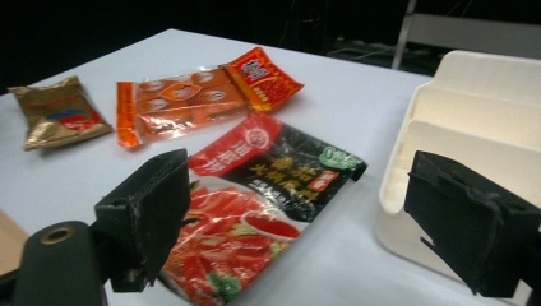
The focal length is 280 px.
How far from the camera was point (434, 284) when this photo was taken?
208mm

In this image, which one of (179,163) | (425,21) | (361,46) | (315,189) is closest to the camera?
(179,163)

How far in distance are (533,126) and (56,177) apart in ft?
1.674

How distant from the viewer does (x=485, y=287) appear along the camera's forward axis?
0.065m

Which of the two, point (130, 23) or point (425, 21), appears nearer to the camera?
point (130, 23)

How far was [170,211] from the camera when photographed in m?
0.079

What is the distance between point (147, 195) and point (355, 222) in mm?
221

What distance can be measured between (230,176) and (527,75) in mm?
319

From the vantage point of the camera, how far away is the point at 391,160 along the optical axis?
0.235 metres

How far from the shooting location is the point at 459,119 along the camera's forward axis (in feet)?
1.001

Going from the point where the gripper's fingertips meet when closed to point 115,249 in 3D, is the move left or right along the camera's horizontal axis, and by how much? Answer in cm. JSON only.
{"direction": "left", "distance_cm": 4.5}

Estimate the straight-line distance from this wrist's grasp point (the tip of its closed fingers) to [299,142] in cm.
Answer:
19.6

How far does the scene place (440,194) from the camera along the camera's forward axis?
7.8 cm

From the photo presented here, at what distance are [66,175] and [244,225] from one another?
0.234 meters

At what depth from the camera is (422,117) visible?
0.327m

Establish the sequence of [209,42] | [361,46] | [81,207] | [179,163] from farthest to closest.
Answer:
[361,46] → [209,42] → [81,207] → [179,163]

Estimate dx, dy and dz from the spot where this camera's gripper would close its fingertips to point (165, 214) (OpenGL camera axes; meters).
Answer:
(-0.038, -0.011, 0.036)

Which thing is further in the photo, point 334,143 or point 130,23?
point 130,23

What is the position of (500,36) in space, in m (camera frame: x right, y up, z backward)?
(1.122, 0.566, -1.339)

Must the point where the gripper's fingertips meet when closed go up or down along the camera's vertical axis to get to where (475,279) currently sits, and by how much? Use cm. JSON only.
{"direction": "down", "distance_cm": 2.4}

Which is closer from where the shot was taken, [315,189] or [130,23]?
[315,189]

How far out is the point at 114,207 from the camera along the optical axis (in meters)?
0.060

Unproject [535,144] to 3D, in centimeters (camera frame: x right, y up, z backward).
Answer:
(26.9, 0.8, -28.0)

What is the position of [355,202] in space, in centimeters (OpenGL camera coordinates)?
(8.3, -4.8, -27.0)

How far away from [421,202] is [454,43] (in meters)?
1.769

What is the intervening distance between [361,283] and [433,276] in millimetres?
56

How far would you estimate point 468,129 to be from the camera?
12.04 inches
